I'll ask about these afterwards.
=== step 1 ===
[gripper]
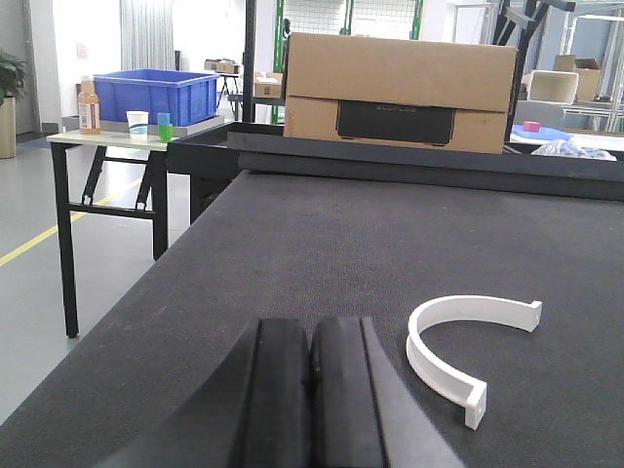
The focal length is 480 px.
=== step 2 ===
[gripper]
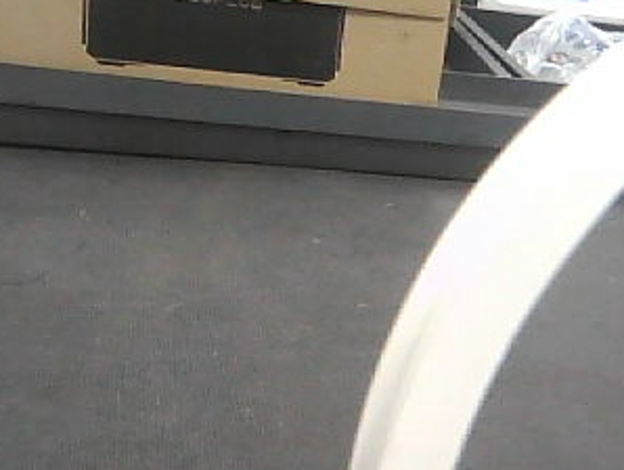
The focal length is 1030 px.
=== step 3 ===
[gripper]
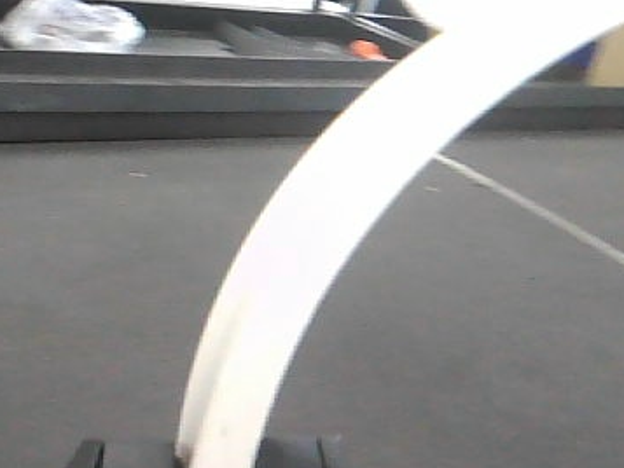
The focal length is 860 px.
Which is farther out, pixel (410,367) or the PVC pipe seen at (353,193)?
Pixel (410,367)
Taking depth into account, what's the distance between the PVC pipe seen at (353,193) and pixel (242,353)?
2.5 centimeters
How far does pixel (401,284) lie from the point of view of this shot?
87.5 centimeters
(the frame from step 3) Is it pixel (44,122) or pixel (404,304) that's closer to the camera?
Pixel (404,304)
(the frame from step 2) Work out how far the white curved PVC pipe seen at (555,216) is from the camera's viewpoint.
9.2 centimeters
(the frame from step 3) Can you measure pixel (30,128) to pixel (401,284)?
45.4 centimeters
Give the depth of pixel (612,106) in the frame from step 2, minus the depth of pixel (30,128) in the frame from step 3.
-86.9 centimeters
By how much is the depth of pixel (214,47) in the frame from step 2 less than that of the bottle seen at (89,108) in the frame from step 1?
51.5 centimeters
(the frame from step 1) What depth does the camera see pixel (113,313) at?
45.7 centimeters
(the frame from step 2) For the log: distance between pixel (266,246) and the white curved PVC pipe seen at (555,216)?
78.1 centimeters
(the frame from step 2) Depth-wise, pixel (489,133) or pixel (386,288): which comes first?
Pixel (386,288)
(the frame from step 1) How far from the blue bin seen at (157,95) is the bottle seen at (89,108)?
21.4 centimeters
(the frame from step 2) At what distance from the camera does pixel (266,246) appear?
87.1 centimeters
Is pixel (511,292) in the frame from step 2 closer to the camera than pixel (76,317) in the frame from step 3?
Yep
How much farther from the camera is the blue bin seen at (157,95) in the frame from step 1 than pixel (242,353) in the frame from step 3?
148.4 centimeters
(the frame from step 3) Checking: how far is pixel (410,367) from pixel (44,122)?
51.4 centimeters
